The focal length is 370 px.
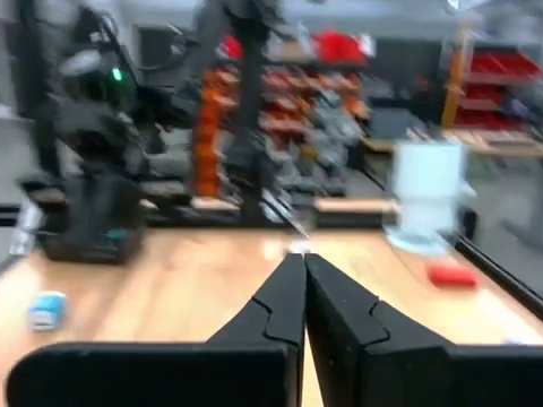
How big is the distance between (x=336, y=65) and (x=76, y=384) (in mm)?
2284

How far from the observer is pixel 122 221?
0.385 m

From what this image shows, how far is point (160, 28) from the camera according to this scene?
3.959m

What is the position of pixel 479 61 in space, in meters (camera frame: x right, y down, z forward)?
(2.194, -1.502, 3.868)

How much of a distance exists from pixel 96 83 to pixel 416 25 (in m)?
4.922

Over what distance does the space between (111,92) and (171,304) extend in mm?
265

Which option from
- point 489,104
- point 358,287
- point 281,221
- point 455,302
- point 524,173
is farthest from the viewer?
point 524,173

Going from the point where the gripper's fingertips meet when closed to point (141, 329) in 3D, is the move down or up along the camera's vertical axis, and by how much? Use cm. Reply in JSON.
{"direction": "down", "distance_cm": 12.7}

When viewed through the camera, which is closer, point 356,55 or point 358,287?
point 358,287

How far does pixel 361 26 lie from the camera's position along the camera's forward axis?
174.65 inches

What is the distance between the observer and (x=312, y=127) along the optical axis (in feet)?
7.340

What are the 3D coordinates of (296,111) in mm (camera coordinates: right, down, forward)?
(155, -564, 2243)

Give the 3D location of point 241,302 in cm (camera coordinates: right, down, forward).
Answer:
(-3.9, 12.9, 47.8)

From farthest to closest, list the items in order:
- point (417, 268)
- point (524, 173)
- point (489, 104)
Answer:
1. point (524, 173)
2. point (489, 104)
3. point (417, 268)

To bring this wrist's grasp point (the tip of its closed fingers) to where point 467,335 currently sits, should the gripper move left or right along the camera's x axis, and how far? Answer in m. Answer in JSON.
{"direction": "right", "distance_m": 0.221}

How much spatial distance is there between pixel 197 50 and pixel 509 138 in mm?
2600

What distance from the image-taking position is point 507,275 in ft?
1.754

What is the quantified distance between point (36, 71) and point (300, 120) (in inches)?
70.19

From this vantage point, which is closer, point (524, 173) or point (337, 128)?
point (337, 128)

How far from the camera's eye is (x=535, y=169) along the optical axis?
4116 mm

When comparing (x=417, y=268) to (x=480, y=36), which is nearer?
(x=417, y=268)

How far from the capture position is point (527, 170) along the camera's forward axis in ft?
14.057

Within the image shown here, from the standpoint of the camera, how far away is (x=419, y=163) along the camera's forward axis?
0.588 metres

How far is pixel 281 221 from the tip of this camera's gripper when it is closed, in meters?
0.602

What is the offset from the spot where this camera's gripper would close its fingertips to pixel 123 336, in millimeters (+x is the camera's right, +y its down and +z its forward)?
(-175, 131, 298)

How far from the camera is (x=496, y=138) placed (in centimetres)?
245.4

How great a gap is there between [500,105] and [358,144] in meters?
2.335
